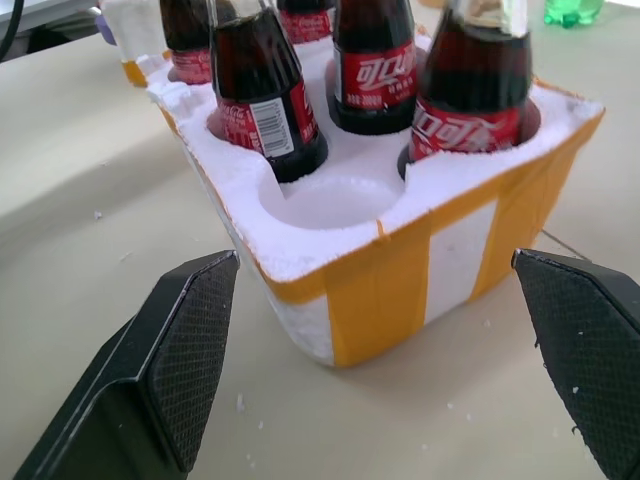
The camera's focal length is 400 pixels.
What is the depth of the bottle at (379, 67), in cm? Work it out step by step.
Physical size: about 4.4 cm
Endpoints: (336, 67), (415, 67)
Apparent size = 415 - 336 = 79 px
Distance = focal length * physical size / apparent size = 400 * 4.4 / 79 = 22.3 cm
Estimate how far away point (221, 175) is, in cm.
18.4
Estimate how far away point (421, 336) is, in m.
0.23
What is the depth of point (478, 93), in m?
0.16
